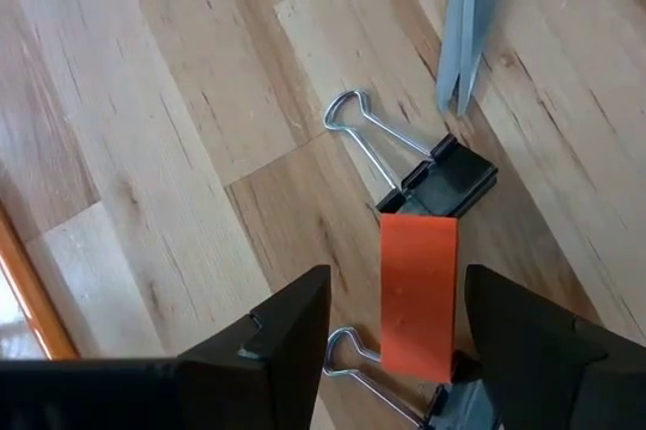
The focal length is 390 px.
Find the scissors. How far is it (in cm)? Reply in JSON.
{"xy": [468, 19], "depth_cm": 12.4}
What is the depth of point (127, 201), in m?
0.140
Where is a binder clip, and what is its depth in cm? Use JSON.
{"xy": [449, 180], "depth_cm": 11.5}
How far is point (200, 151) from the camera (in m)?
0.137
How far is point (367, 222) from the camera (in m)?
0.128
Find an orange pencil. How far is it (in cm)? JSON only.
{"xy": [46, 324], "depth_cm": 13.7}
